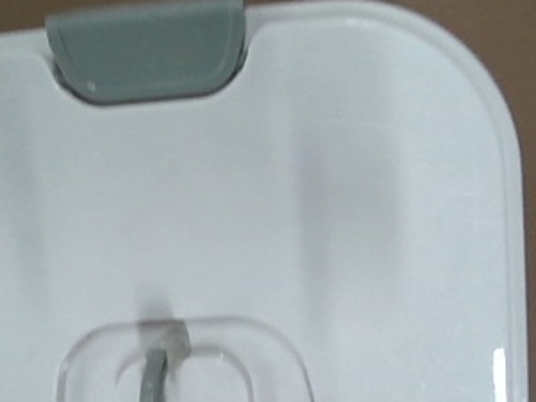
> From the middle of the image, which direction, left or right, should a sideways sweep go so that it reaches the border having never met the grey clip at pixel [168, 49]?
Right
> Which side, right or left, should the arm veer to avoid clipping the grey clip?
Right
